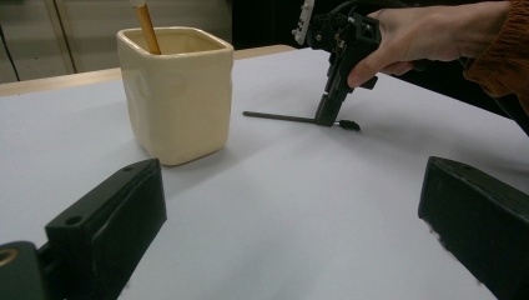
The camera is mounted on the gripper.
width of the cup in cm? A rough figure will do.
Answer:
10 cm
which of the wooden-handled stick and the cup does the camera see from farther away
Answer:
The cup
